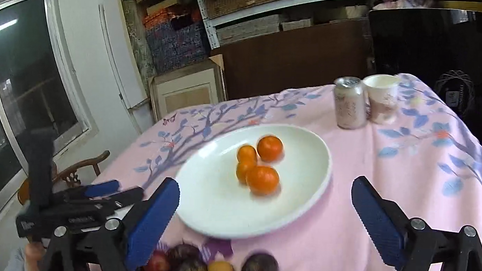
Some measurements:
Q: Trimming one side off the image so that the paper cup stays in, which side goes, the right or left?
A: left
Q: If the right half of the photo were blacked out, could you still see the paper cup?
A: no
